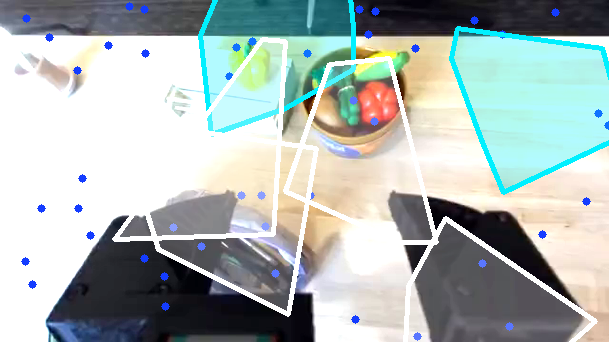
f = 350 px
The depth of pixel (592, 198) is 46.6 centimeters.
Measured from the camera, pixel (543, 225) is 46.2 centimeters away.
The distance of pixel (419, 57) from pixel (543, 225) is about 30.8 centimeters.
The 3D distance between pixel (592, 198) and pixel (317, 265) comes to 38.0 centimeters.
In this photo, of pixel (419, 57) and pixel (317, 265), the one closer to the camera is pixel (317, 265).
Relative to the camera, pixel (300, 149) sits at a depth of 54.4 centimeters.
